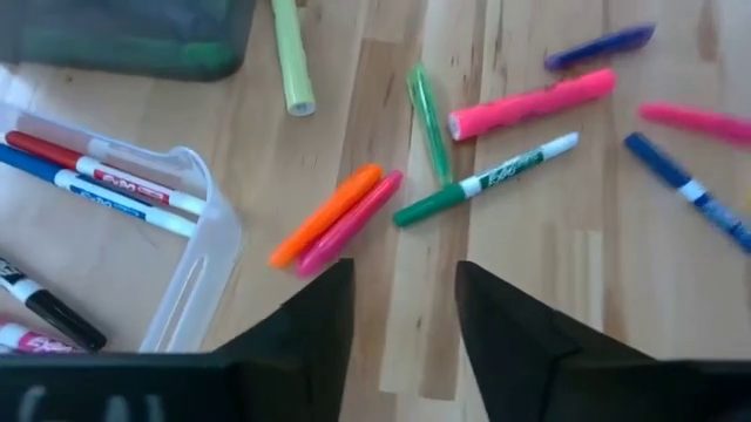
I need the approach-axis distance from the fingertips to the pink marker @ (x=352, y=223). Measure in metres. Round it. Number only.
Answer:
0.12
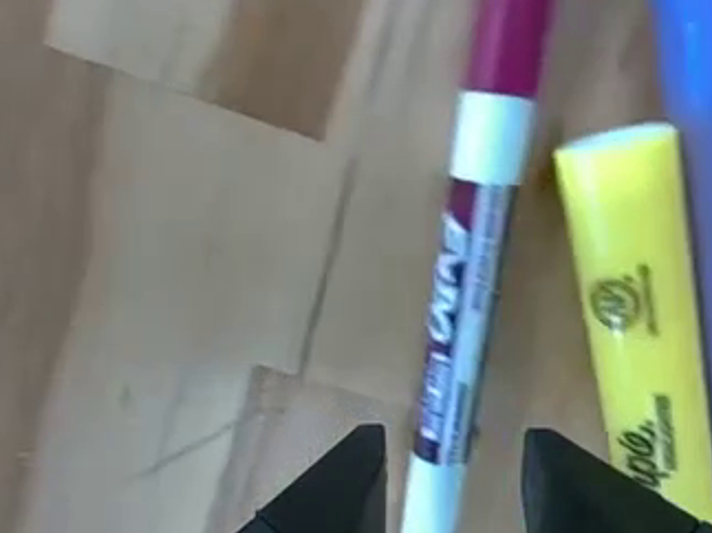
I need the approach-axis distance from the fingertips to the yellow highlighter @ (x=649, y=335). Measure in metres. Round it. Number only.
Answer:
0.01
